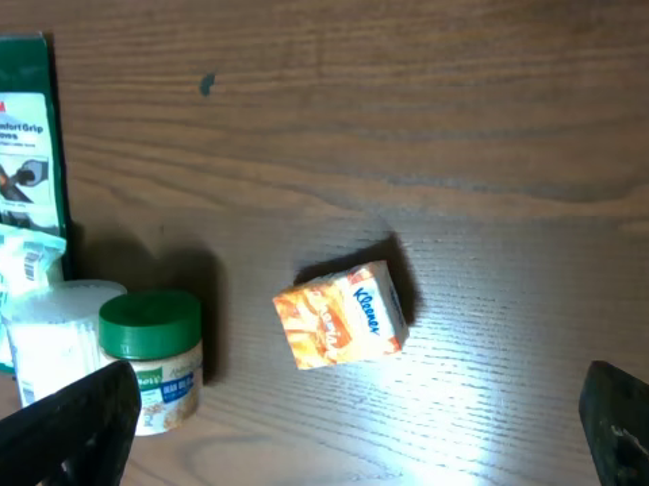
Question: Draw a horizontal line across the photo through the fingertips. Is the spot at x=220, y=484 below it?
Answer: yes

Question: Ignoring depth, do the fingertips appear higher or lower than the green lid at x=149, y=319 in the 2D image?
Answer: lower

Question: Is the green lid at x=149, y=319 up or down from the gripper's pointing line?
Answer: down

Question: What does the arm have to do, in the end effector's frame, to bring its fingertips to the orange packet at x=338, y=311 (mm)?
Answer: 10 millimeters to the left, then 73 millimeters down, then 144 millimeters forward

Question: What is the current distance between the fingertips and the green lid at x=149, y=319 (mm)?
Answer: 232 millimeters

